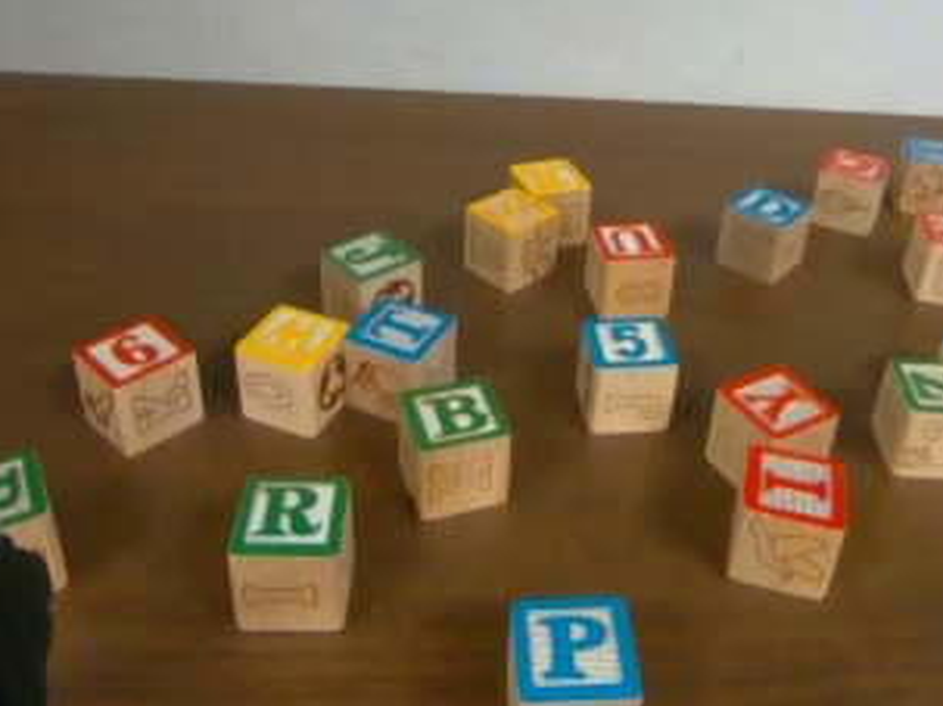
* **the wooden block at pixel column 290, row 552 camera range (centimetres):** 27.3
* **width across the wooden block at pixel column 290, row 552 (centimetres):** 3.2
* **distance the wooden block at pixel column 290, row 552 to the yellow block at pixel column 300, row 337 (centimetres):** 9.8
